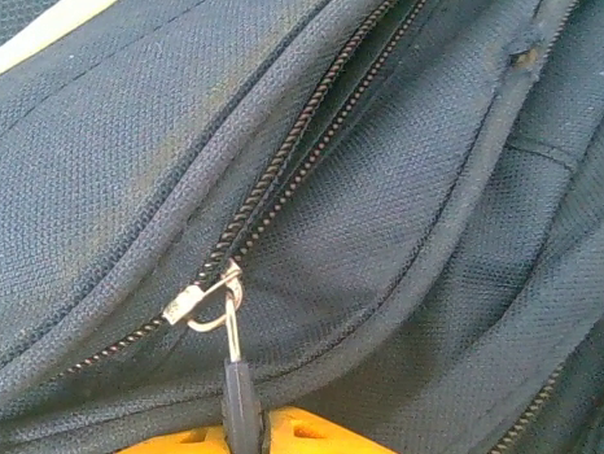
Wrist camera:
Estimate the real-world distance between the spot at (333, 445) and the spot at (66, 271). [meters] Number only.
0.048
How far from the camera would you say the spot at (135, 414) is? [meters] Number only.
0.083
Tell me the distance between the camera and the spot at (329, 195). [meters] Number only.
0.092
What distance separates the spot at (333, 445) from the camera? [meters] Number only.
0.076
